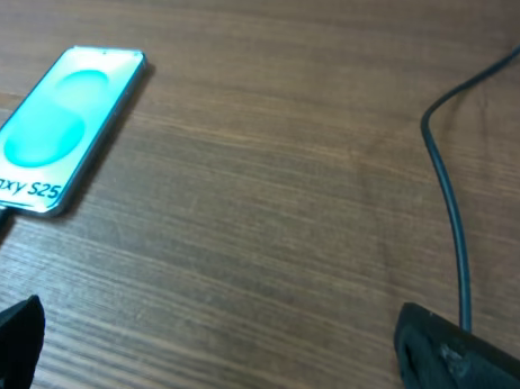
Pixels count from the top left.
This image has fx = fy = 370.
- How far in front of the end effector tip, along its axis, is the phone at pixel (23, 175), in centimeters?
- 11.7 cm or so.
- distance left right from fingers to the phone at pixel (23, 175), in centimeters?
- From here, 11.3 cm to the left.
